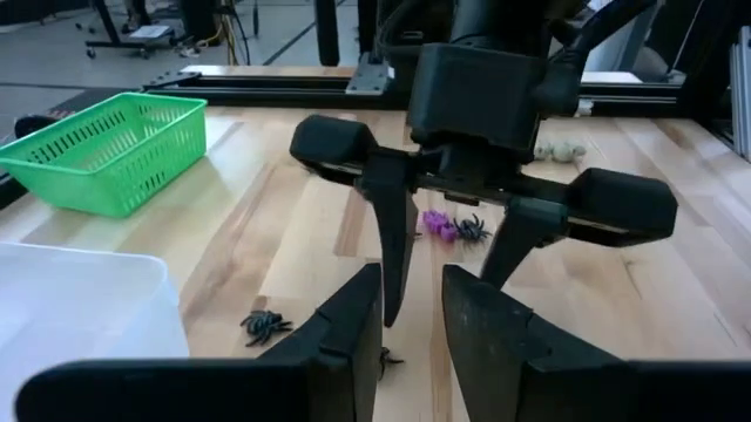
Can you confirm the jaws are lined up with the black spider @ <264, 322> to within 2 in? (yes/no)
No.
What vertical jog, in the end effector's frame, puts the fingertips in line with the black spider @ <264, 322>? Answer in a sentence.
The up/down offset of the black spider @ <264, 322> from the tool axis, in the gripper frame, is 3.6 in down.
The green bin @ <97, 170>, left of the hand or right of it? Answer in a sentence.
The green bin lies to the gripper's left.
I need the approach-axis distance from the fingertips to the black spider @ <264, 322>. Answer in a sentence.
The axial distance from the jaws to the black spider @ <264, 322> is 4.1 in.
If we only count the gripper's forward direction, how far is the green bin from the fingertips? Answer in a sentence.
Looking down the gripper's axis, the fingertips are behind the green bin by 7.4 in.
